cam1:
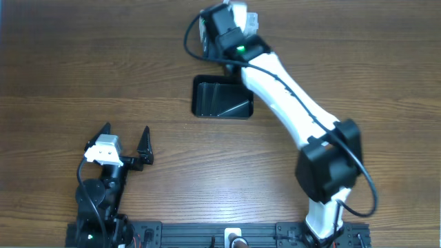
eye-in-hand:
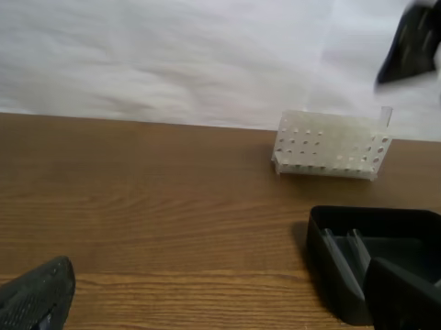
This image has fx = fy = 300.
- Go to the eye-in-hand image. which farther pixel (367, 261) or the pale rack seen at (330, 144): the pale rack seen at (330, 144)
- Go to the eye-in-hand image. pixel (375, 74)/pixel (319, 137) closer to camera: pixel (319, 137)
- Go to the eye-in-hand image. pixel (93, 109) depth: 60 centimeters
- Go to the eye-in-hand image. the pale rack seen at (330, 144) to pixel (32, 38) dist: 55 centimeters
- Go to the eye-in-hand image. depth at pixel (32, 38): 52 centimeters
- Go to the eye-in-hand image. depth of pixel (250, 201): 43 centimeters
